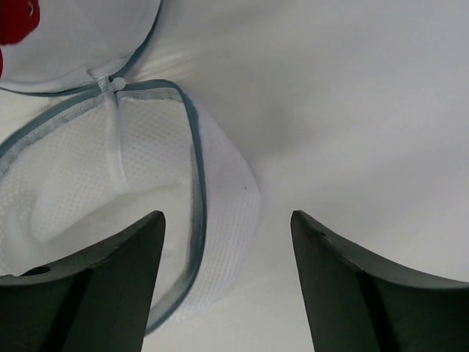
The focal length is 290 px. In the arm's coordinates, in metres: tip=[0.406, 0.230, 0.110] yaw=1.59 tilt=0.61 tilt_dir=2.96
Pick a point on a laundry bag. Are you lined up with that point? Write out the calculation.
Laundry bag: pixel (124, 150)
Spot straight below the gripper: (213, 174)
Offset right in the image ≈ -0.066 m
Offset up in the image ≈ 0.022 m
Image right, in the arm's axes = (cos(yaw), sin(yaw)) = (cos(1.59), sin(1.59)) = (-0.019, 1.000)
Image up, in the arm's axes = (-sin(yaw), cos(yaw)) = (-1.000, -0.019)
Move = offset right × image right + offset up × image up = -0.066 × (-0.019, 1.000) + 0.022 × (-1.000, -0.019) = (-0.021, -0.066) m
Target = tip + move = (0.406, 0.230) + (-0.021, -0.066) = (0.385, 0.164) m
Distance to move = √((-0.021)² + (-0.066)²) = 0.069 m
Lined up (within 0.02 m)? 0.069 ≥ 0.02, so no
